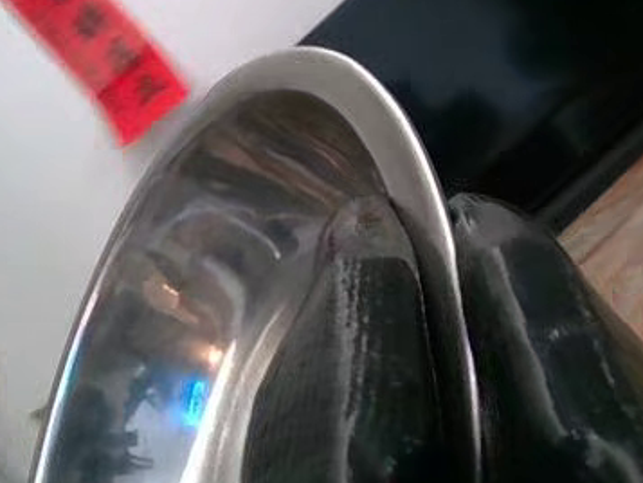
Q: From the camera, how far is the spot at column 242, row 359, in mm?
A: 205 mm
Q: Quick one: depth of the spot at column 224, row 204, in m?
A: 0.195 m
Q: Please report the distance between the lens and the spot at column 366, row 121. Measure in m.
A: 0.111 m
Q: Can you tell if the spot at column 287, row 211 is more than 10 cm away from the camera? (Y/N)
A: Y
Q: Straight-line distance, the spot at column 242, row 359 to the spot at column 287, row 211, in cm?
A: 4.7 cm
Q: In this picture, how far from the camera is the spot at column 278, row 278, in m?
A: 0.195 m
